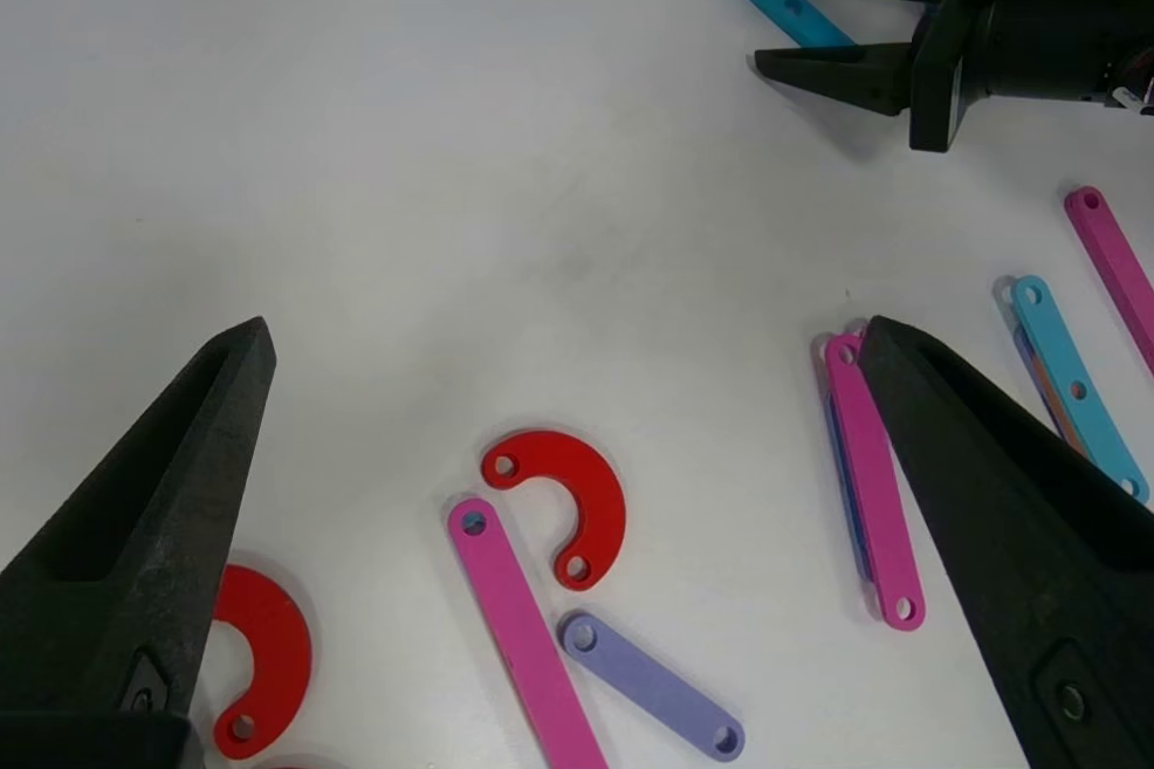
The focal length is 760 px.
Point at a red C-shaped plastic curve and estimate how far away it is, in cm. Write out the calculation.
Position in the image: (255, 608)
Edges: (262, 575), (262, 750)
Apparent size = 750 − 575 = 175 px
Real size ≈ 6.1 cm
Depth = focal length × real size ÷ apparent size = 760 × 6.1 ÷ 175 = 26.5 cm
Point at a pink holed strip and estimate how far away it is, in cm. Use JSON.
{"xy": [500, 586], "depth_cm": 29.3}
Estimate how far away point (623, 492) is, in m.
0.319
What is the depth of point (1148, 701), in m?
0.068
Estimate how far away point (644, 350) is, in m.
0.333
